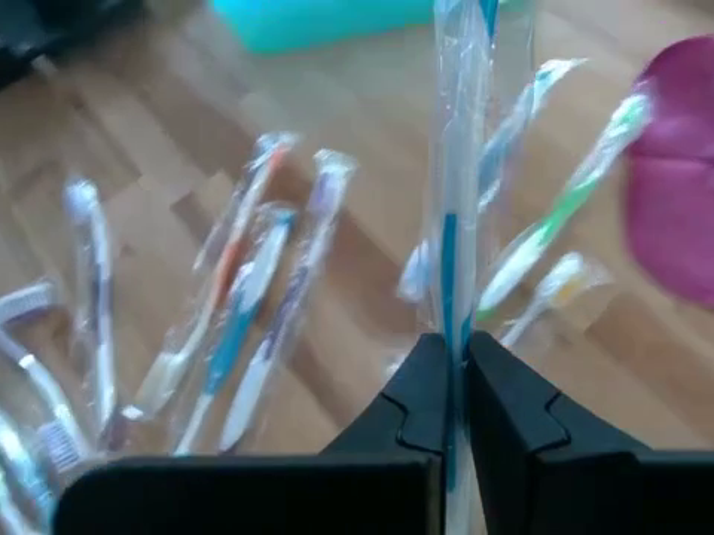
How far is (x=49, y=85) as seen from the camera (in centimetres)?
43.5

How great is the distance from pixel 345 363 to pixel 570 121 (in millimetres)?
215

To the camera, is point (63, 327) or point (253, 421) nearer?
point (253, 421)

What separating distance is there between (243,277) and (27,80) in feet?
0.991

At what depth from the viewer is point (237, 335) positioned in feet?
0.951

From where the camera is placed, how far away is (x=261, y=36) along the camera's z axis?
15.00 inches

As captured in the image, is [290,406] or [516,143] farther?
[516,143]

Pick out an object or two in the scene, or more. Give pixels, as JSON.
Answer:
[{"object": "wrapped blue toothbrush", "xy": [458, 164]}]

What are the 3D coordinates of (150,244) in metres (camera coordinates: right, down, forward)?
(-0.136, -0.015, 0.338)

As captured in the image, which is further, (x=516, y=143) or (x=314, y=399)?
(x=516, y=143)

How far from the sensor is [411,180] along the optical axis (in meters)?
0.314

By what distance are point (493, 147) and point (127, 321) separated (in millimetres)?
255

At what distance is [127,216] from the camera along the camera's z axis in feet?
1.161

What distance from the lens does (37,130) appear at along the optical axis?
413mm

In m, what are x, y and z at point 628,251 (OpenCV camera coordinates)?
(0.156, -0.009, 0.261)

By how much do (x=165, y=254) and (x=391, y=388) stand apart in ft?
0.944

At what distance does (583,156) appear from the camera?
0.962 feet

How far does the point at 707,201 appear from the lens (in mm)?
259
